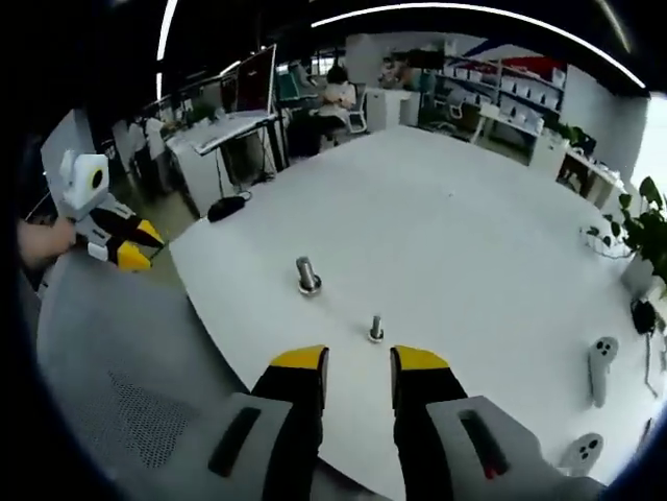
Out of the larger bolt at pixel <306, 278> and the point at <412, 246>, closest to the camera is the larger bolt at pixel <306, 278>.
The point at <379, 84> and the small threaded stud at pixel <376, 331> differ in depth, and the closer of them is the small threaded stud at pixel <376, 331>.
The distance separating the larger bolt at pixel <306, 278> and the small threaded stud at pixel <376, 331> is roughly 4.7 inches.
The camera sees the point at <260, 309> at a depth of 12.2 inches.
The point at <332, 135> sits 79.1 inches from the camera.
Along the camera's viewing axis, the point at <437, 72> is 123.0 inches out.
